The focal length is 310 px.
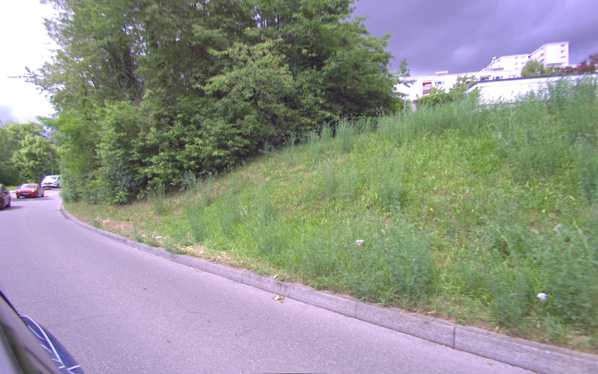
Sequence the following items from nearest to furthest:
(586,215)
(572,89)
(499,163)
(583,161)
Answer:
1. (586,215)
2. (583,161)
3. (499,163)
4. (572,89)

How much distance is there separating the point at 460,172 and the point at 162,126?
969 centimetres

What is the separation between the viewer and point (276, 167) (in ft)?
30.7

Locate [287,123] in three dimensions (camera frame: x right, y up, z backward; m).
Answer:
(-0.24, 2.23, -11.39)

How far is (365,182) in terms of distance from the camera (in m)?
6.51

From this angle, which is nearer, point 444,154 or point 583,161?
point 583,161

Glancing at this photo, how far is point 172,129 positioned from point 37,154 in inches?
1804

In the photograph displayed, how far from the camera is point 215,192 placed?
9625mm

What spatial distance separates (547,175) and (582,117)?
163cm

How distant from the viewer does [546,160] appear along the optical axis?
184 inches

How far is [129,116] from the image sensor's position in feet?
36.7

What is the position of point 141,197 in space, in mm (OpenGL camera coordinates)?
(-5776, -436, -11778)

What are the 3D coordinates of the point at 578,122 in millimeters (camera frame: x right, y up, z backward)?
(4824, 1050, -5266)

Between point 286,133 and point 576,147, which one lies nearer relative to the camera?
point 576,147

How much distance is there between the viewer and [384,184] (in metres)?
5.98

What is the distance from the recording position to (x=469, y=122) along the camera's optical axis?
23.5 ft

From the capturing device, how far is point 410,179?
5.37 m

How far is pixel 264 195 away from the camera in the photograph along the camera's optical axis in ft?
26.3

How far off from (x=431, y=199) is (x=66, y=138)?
18324 mm

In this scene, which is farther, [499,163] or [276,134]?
[276,134]

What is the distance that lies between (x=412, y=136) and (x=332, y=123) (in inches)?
203

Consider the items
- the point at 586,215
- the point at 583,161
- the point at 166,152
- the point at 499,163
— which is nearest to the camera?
the point at 586,215

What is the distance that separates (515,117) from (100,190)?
1513 centimetres
